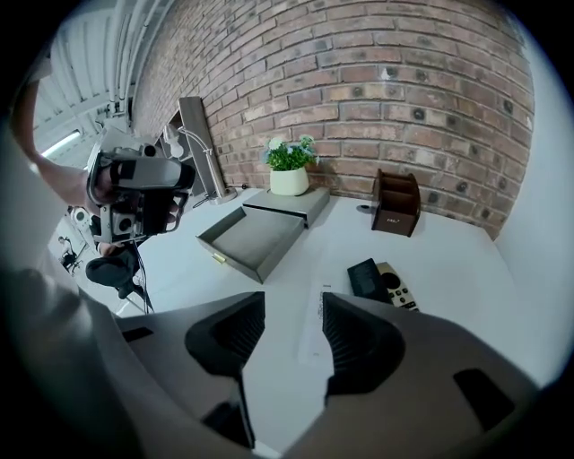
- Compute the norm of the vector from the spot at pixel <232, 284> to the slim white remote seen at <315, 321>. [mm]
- The direct distance between the spot at pixel <232, 284> and the slim white remote seen at <315, 321> works out to 167 millimetres.
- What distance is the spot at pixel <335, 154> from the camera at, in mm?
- The z-distance from the camera to the spot at pixel <335, 154> is 412 millimetres.
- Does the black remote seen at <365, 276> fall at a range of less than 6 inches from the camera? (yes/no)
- no
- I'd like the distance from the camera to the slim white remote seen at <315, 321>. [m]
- Along the camera's viewing axis, the slim white remote seen at <315, 321> is 0.175 metres out.
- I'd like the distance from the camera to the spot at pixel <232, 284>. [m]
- The spot at pixel <232, 284> is at a depth of 0.244 metres.
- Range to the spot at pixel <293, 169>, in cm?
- The range from the camera to the spot at pixel <293, 169> is 38.3 centimetres.
